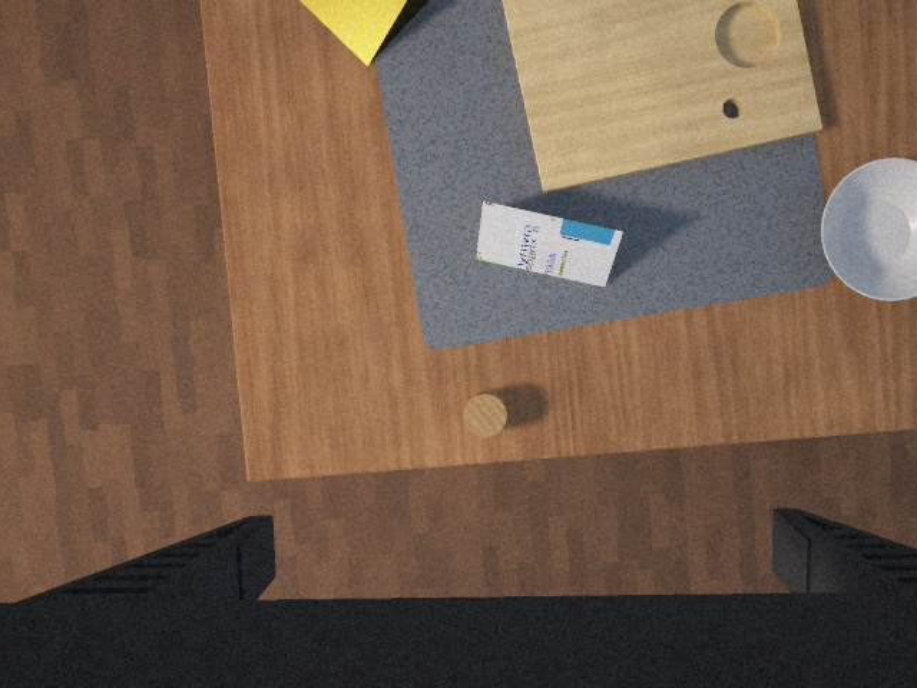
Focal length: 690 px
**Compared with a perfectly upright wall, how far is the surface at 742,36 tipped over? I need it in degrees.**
about 90°

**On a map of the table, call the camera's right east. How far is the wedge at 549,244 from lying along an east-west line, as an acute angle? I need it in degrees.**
about 12°

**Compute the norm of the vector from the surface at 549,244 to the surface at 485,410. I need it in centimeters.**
about 12 cm

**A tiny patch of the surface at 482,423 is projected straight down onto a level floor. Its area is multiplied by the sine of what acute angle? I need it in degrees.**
about 90°

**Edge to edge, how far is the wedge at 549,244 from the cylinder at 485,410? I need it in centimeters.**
about 9 cm

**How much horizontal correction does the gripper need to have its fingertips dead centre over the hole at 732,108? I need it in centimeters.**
about 24 cm

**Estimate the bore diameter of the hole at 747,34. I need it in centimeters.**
about 5 cm

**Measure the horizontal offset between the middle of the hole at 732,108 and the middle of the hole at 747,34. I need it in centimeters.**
about 5 cm

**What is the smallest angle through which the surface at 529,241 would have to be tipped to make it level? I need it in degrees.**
about 47°

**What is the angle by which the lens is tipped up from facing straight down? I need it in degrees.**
about 6°

